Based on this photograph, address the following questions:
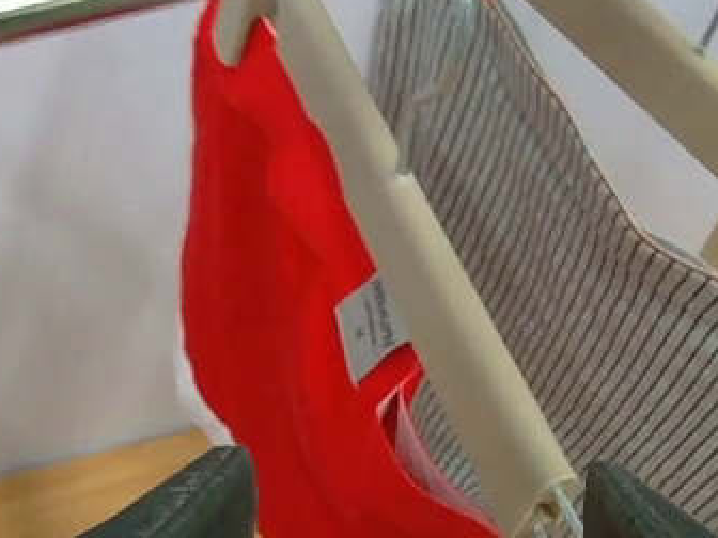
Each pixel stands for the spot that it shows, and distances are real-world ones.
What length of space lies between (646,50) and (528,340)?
0.11 m

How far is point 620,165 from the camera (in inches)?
27.61

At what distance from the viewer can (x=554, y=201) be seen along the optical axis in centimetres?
32.2

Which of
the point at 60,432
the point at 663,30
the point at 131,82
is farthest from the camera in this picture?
the point at 60,432

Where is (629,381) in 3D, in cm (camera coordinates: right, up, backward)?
(9.5, -4.0, -31.8)

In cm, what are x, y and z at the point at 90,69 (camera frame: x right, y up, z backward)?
(-13.1, 9.7, -47.1)

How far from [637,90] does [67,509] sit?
1.737ft

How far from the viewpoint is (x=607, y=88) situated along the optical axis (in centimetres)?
62.7

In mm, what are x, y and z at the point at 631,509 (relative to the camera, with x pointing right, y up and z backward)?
(35, -31, -115)

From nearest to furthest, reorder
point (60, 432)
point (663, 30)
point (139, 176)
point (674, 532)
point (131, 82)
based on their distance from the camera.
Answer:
point (674, 532) < point (663, 30) < point (131, 82) < point (139, 176) < point (60, 432)

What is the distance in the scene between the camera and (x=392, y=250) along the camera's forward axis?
0.24 m

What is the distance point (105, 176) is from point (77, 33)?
91mm

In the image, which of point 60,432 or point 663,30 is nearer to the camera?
point 663,30

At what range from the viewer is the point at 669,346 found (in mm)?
305

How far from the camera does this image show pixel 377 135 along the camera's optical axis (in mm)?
252

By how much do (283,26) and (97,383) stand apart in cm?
42.1

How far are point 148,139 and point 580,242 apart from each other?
27.9cm

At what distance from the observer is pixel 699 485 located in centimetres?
31.0

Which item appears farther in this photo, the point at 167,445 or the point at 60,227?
the point at 167,445

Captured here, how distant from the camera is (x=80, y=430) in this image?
689 millimetres

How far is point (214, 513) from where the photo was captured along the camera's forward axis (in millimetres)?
130

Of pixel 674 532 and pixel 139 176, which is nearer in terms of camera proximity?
pixel 674 532

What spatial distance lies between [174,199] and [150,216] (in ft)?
0.06
